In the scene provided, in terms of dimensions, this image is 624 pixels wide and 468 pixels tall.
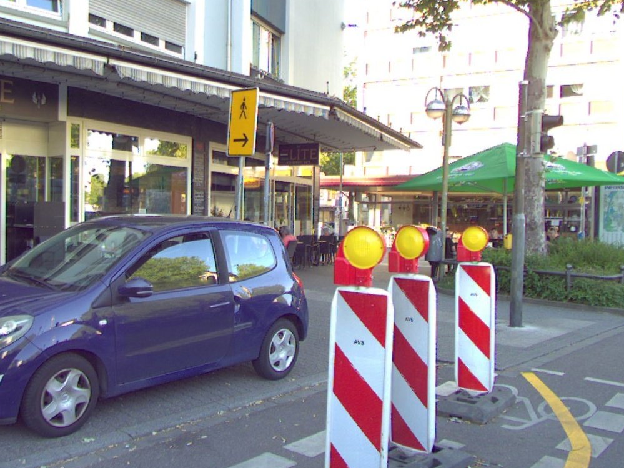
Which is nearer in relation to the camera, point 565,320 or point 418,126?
point 565,320

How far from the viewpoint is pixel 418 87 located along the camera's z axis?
35039 mm

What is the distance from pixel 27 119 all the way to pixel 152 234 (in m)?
6.95

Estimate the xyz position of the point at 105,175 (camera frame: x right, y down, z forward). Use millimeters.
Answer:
(-6193, -1691, 17870)

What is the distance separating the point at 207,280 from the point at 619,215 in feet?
48.6

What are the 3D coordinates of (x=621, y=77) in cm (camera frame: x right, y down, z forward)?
(1405, -703, 3210)

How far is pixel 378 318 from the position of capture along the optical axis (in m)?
9.07

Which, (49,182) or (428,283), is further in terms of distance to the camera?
(49,182)

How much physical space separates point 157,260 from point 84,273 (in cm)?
132

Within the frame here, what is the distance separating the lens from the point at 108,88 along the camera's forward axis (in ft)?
35.5

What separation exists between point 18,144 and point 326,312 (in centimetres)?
600

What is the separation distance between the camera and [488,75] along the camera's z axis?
111ft

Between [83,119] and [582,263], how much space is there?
9439 mm

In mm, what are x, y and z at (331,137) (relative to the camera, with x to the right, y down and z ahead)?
(528, -2792, 19037)

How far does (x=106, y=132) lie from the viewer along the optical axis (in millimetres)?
11453

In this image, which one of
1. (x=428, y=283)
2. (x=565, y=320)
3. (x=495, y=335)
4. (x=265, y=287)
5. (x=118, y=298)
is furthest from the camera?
(x=565, y=320)

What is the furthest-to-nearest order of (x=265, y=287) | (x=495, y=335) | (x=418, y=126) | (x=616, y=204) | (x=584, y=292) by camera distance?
(x=418, y=126)
(x=616, y=204)
(x=584, y=292)
(x=495, y=335)
(x=265, y=287)

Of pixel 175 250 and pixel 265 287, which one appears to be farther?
pixel 175 250

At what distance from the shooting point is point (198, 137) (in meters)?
13.5

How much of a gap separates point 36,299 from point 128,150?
313 inches

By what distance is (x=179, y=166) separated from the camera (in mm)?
13417

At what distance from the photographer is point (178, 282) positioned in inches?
218

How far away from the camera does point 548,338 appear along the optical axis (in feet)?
27.6
